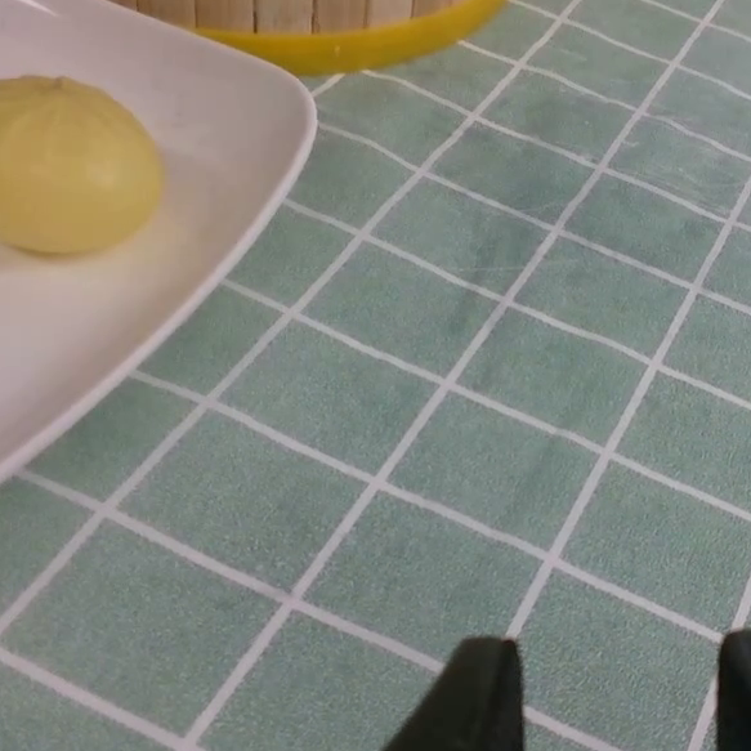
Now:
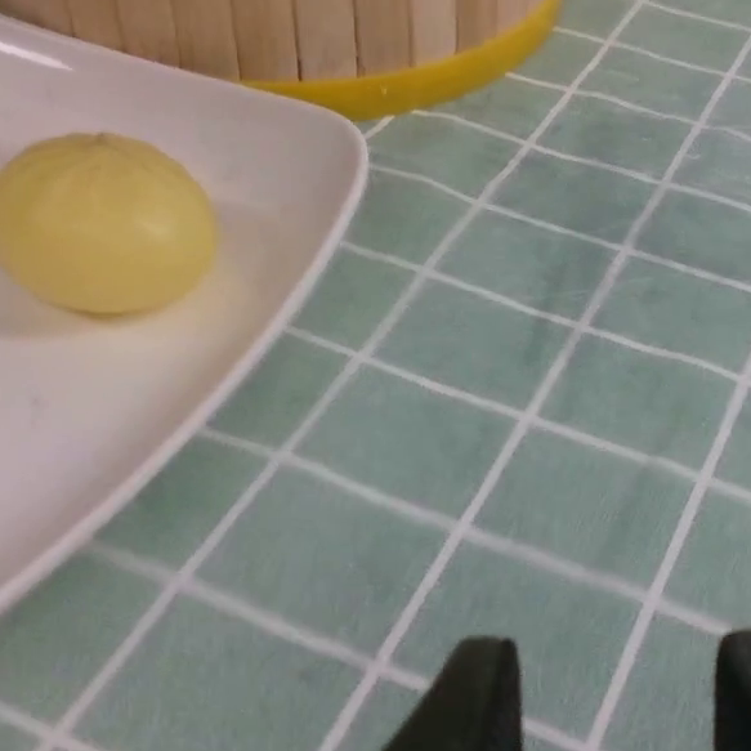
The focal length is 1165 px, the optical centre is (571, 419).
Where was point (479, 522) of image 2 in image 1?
[394, 477]
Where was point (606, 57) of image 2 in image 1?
[556, 34]
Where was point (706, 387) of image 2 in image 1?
[618, 368]
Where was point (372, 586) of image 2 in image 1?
[290, 529]
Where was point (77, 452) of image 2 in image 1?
[16, 382]
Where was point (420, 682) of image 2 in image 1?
[331, 618]
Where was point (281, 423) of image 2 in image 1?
[210, 371]
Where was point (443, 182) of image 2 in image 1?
[388, 147]
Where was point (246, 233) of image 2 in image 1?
[192, 182]
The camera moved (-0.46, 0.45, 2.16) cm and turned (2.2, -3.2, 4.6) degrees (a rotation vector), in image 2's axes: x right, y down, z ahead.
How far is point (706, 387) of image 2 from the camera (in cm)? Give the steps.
Same point in image 1: (618, 368)
Lens distortion: small
With the camera's turn undone = (618, 368) rotated by (-2.2, 3.2, -4.6) degrees = (681, 406)
Disparity in x = 681 - 706 = -25 px
Pixels from centre = 681 - 571 = 110 px
Depth = (focal length × move right - pixels from centre × move ahead) / disparity = (1165 × (-0.46) - 110 × 2.16) / (-25) = (-535.9 - 237.6) / (-25) = -773.5 / (-25) = 30.9 cm
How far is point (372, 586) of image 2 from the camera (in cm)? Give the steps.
Same point in image 1: (290, 529)
Lens distortion: small
With the camera's turn undone = (290, 529) rotated by (-2.2, 3.2, -4.6) degrees = (368, 592)
Disparity in y = 592 - 586 = 6 px, too small to triangulate
Depth by eye ≈ 26.1 cm
